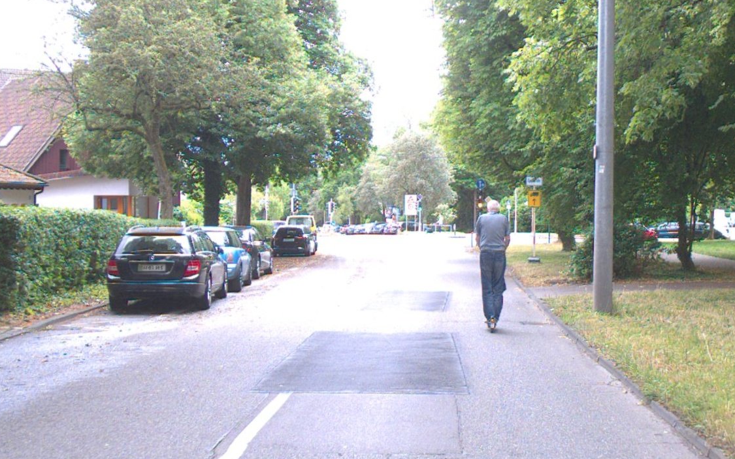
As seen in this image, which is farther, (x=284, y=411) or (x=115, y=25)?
(x=115, y=25)

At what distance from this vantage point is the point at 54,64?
3064 cm

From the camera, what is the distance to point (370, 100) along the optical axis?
47.5m

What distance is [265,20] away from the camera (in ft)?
130

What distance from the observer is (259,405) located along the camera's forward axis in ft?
30.1

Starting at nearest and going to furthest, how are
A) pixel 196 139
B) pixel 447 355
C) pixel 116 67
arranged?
1. pixel 447 355
2. pixel 116 67
3. pixel 196 139

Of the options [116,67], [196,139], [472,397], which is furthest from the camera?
[196,139]

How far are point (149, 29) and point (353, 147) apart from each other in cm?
1930

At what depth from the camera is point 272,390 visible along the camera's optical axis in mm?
9860

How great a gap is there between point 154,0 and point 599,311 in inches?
774

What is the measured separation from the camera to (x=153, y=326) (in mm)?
16311

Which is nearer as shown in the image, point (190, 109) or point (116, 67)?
point (116, 67)

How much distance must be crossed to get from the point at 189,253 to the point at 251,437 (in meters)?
11.3

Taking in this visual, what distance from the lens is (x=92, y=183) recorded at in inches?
1942

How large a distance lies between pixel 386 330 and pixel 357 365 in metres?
4.10

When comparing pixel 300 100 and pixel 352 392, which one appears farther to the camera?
pixel 300 100

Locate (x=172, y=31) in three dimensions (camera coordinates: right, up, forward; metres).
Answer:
(-5.53, 5.38, 30.49)

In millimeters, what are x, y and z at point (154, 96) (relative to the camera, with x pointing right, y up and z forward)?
(-6280, 3759, 31817)

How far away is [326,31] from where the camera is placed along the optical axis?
47.3m

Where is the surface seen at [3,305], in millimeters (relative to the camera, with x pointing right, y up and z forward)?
(-5502, -1093, 16496)

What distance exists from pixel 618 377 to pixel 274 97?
83.7 ft

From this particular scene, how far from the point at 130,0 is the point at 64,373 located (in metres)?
23.0

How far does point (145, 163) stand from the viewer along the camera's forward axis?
126 feet
